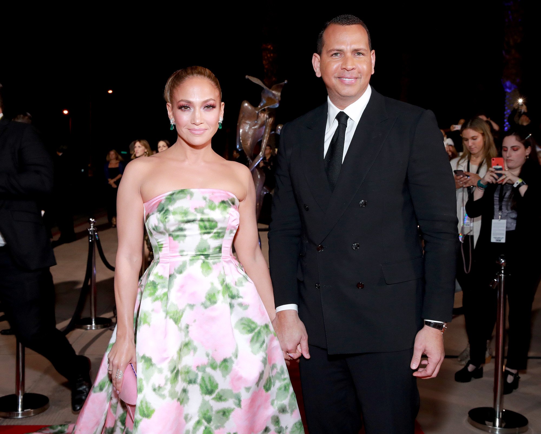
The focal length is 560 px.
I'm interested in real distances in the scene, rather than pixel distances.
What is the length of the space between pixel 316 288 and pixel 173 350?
57 centimetres

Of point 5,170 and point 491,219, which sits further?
point 491,219

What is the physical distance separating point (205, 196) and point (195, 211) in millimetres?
71

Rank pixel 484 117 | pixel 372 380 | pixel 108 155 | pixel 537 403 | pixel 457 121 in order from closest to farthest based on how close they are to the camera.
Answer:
pixel 372 380
pixel 537 403
pixel 484 117
pixel 108 155
pixel 457 121

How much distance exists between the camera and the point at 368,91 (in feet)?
6.82

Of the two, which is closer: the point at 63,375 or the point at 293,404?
the point at 293,404

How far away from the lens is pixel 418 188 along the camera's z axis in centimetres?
193

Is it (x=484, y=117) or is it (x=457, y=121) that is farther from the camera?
(x=457, y=121)

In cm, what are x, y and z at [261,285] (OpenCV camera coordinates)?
(-4, 29, 237)

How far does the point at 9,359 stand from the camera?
4.62 meters

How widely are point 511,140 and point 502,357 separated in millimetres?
1495

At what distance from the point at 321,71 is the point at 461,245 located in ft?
8.30

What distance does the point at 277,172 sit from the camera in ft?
7.40

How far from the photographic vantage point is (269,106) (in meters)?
7.21

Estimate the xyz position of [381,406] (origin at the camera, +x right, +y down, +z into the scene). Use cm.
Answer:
(39, 67, 197)

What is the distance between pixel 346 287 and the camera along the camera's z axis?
2.01m

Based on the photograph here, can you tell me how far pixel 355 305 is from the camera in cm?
200

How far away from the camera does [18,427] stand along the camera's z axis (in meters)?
3.43

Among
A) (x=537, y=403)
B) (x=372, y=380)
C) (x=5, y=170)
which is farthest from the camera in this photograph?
(x=537, y=403)

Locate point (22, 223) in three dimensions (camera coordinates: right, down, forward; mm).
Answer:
(-1427, 39, 3223)

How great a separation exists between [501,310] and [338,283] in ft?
6.51

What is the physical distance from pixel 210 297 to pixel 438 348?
0.84m

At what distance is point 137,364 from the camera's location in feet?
6.61
